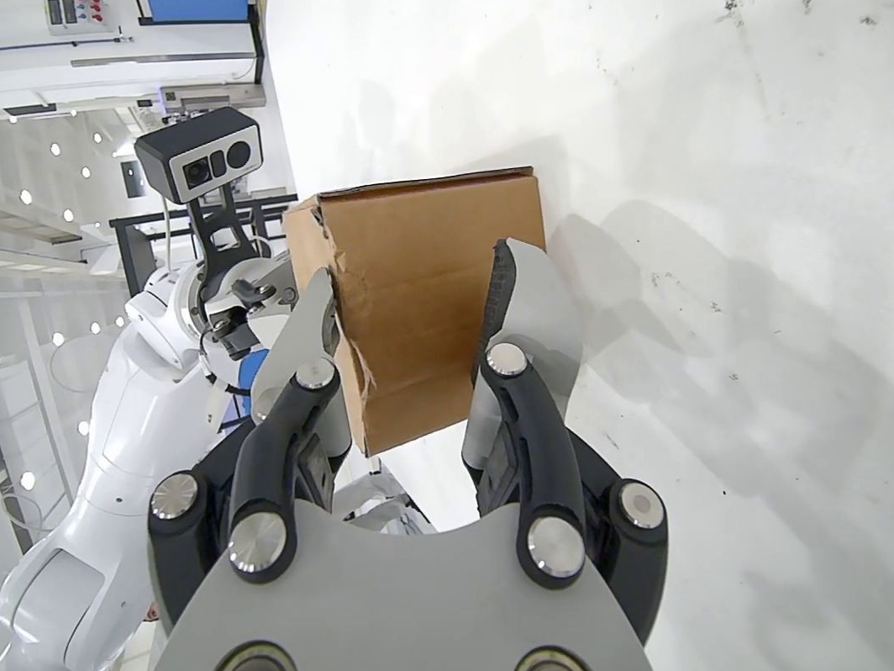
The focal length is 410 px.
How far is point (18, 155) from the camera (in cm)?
425.1
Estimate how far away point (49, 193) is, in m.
4.56
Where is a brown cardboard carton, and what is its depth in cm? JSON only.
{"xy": [407, 251], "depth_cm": 12.3}
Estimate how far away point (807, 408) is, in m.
0.08
